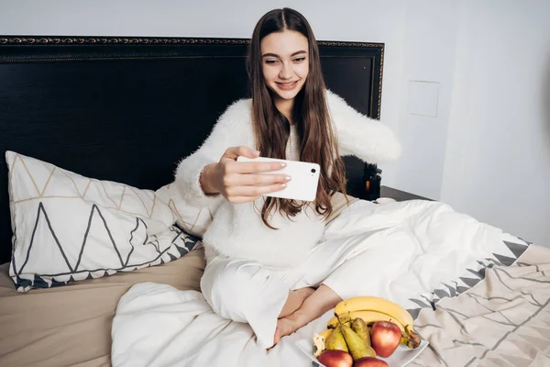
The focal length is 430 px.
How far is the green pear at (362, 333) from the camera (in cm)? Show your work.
Opposite edges: (350, 321), (370, 344)
True size ~ 6.7 cm
Size in the image = sqrt((370 - 350)**2 + (344 - 321)**2) = 30 px
Depth = focal length * true size / size in the image = 430 * 6.7 / 30 = 96.0 cm
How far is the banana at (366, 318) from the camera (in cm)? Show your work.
Opposite edges: (329, 320), (405, 326)
True size ~ 18.9 cm
Size in the image = sqrt((405 - 329)**2 + (326 - 320)**2) = 76 px
Depth = focal length * true size / size in the image = 430 * 18.9 / 76 = 106.9 cm
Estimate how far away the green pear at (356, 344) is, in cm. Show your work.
Opposite edges: (340, 325), (375, 357)
True size ~ 9.9 cm
Size in the image = sqrt((375 - 340)**2 + (357 - 325)**2) = 47 px
Depth = focal length * true size / size in the image = 430 * 9.9 / 47 = 90.6 cm
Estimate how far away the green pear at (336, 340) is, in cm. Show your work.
Opposite edges: (338, 326), (337, 350)
True size ~ 5.0 cm
Size in the image = sqrt((338 - 337)**2 + (350 - 326)**2) = 24 px
Depth = focal length * true size / size in the image = 430 * 5.0 / 24 = 89.6 cm
